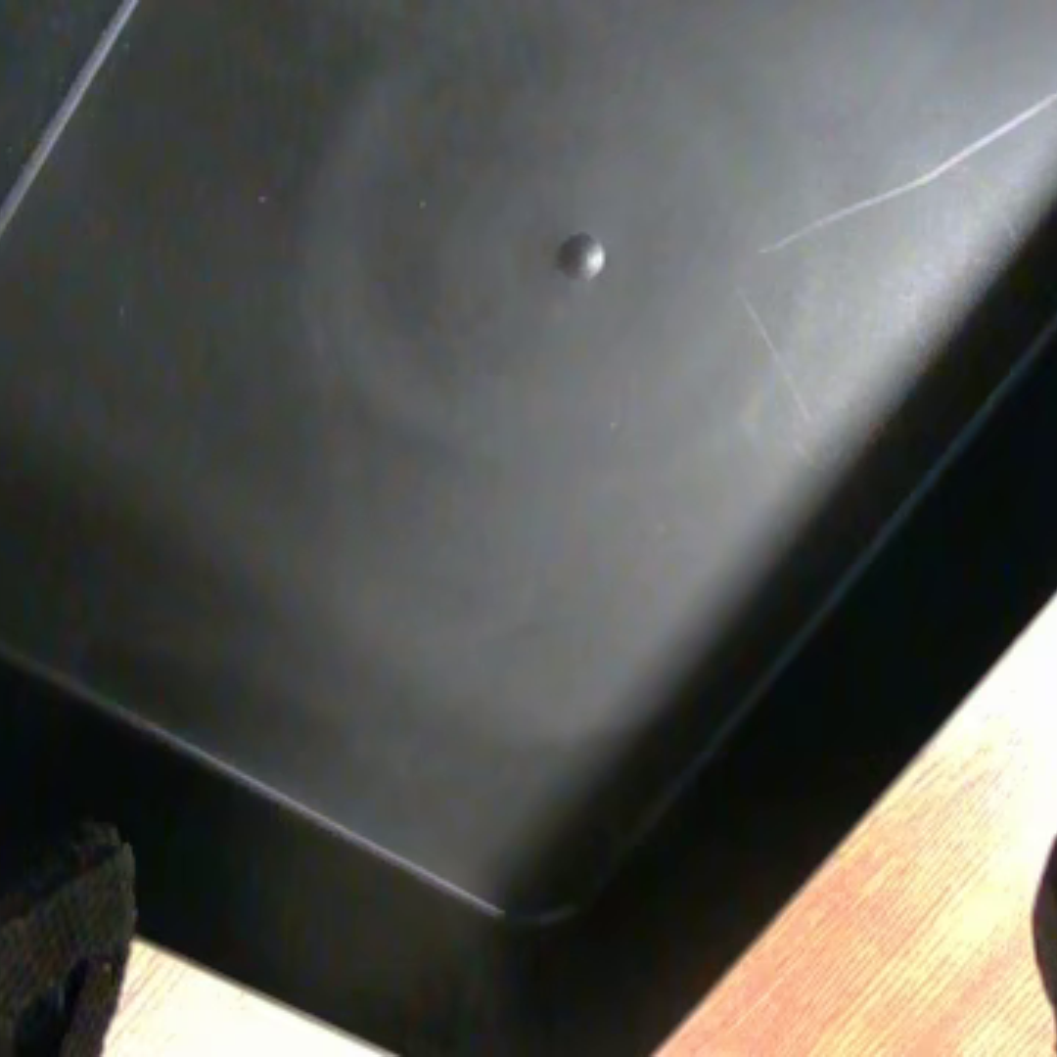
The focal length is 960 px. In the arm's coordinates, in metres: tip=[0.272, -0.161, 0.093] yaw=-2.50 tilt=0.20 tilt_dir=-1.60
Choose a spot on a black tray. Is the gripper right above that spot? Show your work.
Black tray: pixel (406, 430)
Where the gripper would land: (518, 567)
Error right in the picture ≈ -0.020 m
Error up in the picture ≈ 0.028 m
Picture right, in the arm's axes = (cos(yaw), sin(yaw)) = (cos(-2.50), sin(-2.50)) = (-0.801, -0.598)
Picture up, in the arm's axes = (-sin(yaw), cos(yaw)) = (0.598, -0.801)
Move = error right × picture right + error up × picture up = -0.020 × (-0.801, -0.598) + 0.028 × (0.598, -0.801) = (0.033, -0.010) m
New position = tip + move = (0.272, -0.161) + (0.033, -0.010) = (0.305, -0.171) m
Length of the move = √(0.033² + (-0.010)²) = 0.034 m
Lined up (within 0.02 m)? 0.034 ≥ 0.02, so no
